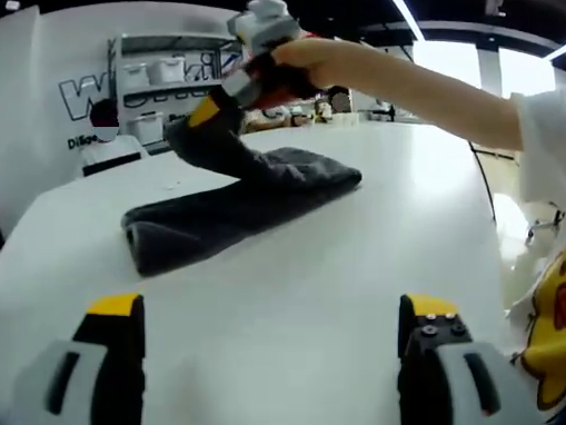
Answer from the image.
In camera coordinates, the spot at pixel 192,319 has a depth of 169 mm.
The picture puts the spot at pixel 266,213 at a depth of 320 mm.
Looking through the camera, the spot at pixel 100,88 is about 1619 mm away.
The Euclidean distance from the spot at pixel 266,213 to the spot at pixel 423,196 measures 270 mm.
